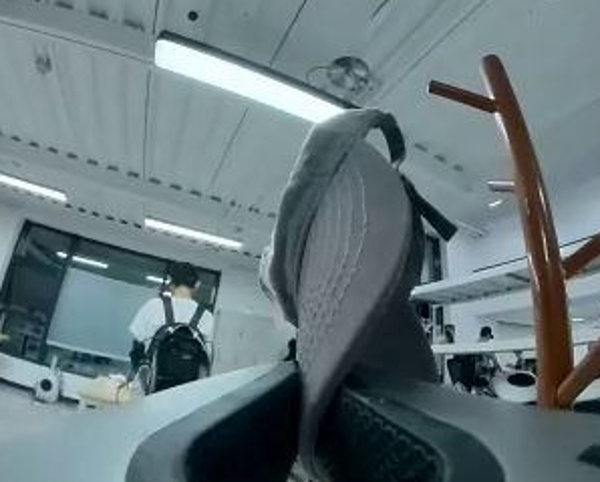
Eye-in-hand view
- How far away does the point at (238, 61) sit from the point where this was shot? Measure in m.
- 1.255 m or so.
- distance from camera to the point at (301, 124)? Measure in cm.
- Its depth is about 210.7 cm.
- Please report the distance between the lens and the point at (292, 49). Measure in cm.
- Depth: 152.5 cm.
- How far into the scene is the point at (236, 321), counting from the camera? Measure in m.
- The depth is 4.661 m.
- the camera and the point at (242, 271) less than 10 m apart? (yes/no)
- Yes
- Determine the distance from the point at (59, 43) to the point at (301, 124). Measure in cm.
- roughly 177.1 cm
